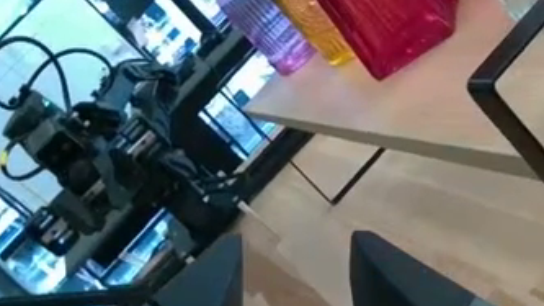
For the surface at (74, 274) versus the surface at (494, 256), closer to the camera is the surface at (494, 256).
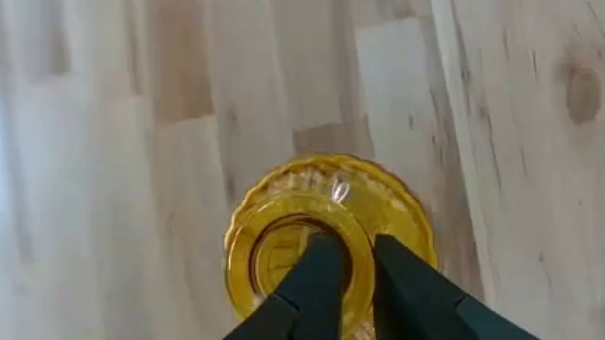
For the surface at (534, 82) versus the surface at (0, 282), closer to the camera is the surface at (534, 82).
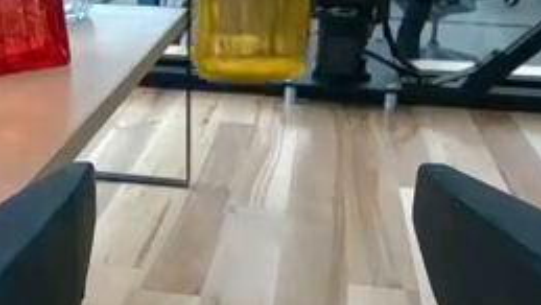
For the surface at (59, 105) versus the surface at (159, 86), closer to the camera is the surface at (59, 105).
